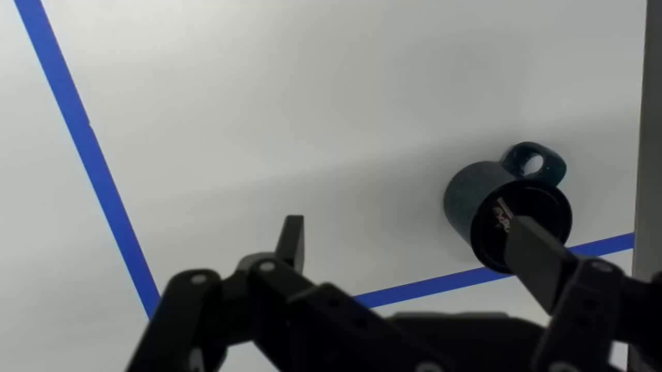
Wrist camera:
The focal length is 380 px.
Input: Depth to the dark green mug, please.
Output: The depth is 371 mm.
